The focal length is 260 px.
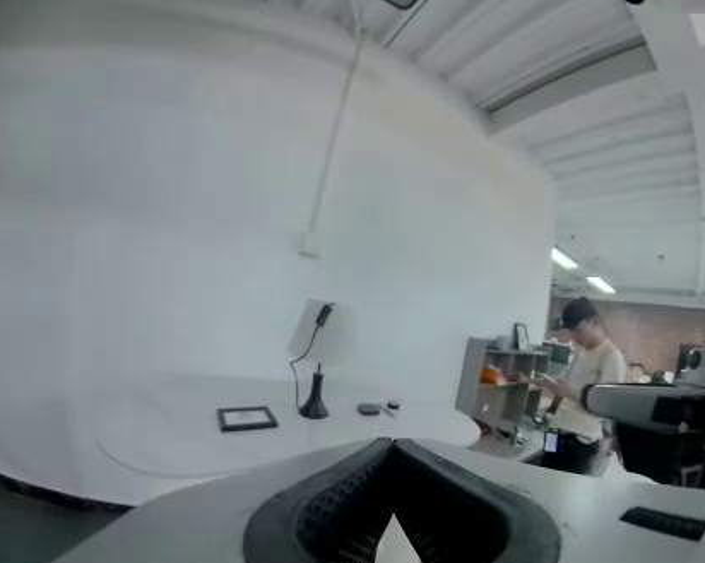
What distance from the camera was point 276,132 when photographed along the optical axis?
102.6 centimetres

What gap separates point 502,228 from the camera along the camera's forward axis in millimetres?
1558

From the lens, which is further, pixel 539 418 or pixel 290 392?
pixel 539 418

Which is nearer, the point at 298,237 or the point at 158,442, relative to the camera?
the point at 158,442

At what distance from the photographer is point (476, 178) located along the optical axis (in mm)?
1464

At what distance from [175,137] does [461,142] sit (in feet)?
4.809

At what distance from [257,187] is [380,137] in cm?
64.2

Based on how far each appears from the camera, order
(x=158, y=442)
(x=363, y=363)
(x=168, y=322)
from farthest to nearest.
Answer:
1. (x=363, y=363)
2. (x=168, y=322)
3. (x=158, y=442)

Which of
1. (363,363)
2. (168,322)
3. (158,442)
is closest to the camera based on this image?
(158,442)

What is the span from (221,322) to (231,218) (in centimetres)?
39.9

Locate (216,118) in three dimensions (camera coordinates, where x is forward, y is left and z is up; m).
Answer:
(0.932, 0.555, 0.663)

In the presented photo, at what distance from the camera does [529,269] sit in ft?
5.581

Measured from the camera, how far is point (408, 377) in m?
1.256

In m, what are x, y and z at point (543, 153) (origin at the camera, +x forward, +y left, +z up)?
(1.680, -1.492, 1.091)

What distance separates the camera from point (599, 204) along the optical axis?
1.941 metres

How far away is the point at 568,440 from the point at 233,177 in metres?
2.012

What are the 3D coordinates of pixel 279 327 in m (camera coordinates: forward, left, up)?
(1.028, 0.297, -0.183)

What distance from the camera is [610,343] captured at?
37.76 inches

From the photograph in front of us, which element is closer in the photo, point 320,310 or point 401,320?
point 320,310

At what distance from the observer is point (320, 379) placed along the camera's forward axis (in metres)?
0.777

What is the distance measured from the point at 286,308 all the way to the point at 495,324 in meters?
1.319

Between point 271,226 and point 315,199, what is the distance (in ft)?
0.725

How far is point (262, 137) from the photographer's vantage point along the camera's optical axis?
1.005 m
